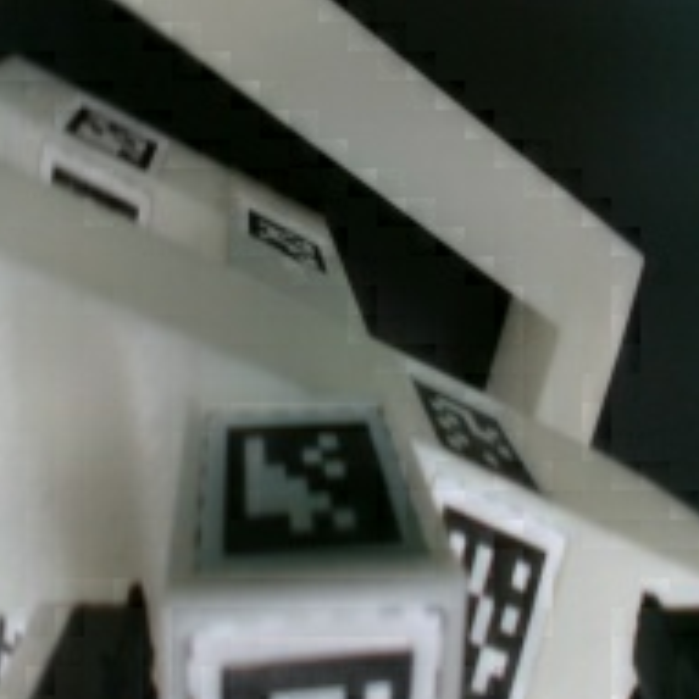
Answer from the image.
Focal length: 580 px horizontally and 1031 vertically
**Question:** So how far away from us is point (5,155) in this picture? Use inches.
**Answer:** 5.4 inches

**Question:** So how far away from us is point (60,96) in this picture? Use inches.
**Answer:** 6.1 inches

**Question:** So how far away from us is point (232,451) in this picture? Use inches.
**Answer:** 3.1 inches

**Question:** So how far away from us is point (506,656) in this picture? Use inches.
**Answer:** 4.2 inches

